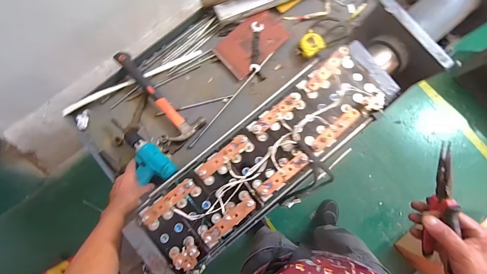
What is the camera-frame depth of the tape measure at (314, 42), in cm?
78.1
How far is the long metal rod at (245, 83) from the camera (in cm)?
77.1
